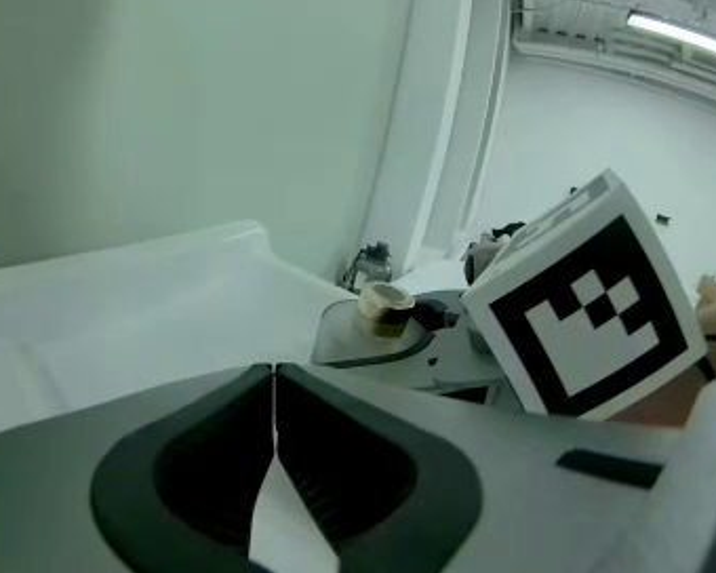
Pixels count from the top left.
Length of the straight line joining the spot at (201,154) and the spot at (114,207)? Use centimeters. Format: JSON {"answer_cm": 15}
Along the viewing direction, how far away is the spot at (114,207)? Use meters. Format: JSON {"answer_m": 0.30}
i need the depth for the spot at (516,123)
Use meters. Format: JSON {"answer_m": 3.35}
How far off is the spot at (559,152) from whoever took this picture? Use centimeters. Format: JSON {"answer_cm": 336}
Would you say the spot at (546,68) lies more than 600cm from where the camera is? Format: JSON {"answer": false}
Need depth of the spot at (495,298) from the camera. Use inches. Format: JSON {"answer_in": 4}
